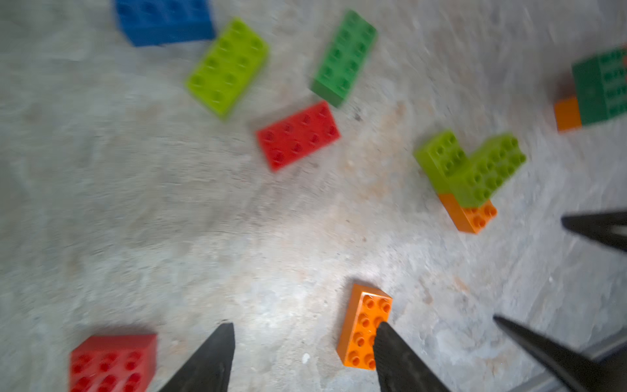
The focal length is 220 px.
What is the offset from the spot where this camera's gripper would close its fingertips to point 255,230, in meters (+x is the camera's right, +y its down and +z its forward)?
(-0.042, -0.030, 0.092)

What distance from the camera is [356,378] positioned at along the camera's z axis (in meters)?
0.209

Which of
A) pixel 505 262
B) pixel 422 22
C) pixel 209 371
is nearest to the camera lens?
pixel 209 371

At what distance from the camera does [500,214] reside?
239 millimetres

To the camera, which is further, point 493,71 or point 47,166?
point 493,71

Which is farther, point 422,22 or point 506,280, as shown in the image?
point 506,280

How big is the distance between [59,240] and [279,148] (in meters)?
0.172

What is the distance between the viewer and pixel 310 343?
19.8 cm

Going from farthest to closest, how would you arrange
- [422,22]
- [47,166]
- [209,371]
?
[422,22] > [47,166] > [209,371]

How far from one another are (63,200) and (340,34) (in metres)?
0.238

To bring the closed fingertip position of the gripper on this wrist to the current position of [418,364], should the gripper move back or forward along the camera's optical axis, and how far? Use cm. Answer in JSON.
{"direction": "back", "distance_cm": 2.8}

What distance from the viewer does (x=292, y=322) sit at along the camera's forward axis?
19.5 centimetres

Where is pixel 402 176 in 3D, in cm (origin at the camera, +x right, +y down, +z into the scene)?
(9.5, -2.6, 21.2)

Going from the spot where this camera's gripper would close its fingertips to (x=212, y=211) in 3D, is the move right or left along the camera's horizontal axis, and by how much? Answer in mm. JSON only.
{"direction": "left", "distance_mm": 76}

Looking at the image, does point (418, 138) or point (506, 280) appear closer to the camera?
point (418, 138)

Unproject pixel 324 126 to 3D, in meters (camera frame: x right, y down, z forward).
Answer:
(0.016, -0.058, 0.174)

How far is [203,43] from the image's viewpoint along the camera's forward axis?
0.173 metres

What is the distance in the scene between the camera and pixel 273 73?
0.185m

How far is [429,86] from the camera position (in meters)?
0.215

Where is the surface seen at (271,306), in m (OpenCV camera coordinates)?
(-0.029, 0.083, 0.191)

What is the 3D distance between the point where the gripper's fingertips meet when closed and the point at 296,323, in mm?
111

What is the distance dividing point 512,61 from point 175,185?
35.3 cm

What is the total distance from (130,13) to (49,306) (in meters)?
0.202

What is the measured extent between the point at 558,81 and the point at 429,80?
16.7cm

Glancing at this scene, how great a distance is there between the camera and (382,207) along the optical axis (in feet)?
0.686

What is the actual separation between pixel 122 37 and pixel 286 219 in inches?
6.97

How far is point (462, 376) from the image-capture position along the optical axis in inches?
9.29
